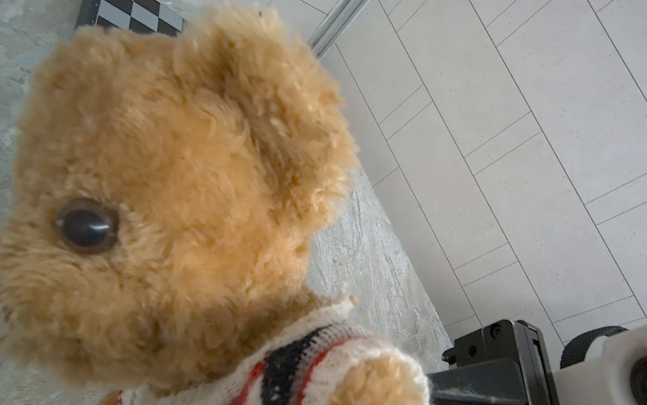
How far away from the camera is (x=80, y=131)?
0.356 feet

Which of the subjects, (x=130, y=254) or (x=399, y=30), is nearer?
(x=130, y=254)

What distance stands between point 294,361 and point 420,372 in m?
0.035

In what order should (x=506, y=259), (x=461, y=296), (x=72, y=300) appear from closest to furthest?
(x=72, y=300)
(x=506, y=259)
(x=461, y=296)

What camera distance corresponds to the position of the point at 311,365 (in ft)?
0.294

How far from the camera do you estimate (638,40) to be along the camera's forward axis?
510 mm

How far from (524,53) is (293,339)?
67.2 centimetres

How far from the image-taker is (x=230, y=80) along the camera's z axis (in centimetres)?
11.1

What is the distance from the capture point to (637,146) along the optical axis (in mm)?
514

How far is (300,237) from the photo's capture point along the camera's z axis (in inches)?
4.86

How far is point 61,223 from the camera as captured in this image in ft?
0.352

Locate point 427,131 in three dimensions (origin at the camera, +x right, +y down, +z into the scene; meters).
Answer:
(0.214, -0.129, 0.722)

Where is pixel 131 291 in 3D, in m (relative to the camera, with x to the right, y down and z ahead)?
(-0.058, 0.026, 0.109)

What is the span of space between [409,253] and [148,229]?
2.332 ft

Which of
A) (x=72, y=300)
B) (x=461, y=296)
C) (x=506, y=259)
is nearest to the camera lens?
(x=72, y=300)

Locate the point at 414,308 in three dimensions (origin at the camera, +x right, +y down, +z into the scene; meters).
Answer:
(0.170, 0.188, 0.618)

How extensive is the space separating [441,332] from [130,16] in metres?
0.653

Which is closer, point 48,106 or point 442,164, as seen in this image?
point 48,106

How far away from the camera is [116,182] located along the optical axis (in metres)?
0.107

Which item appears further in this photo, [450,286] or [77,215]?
[450,286]

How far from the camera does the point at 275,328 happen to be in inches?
4.70

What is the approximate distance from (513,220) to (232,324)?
0.645 m

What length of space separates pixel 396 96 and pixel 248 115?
690 mm
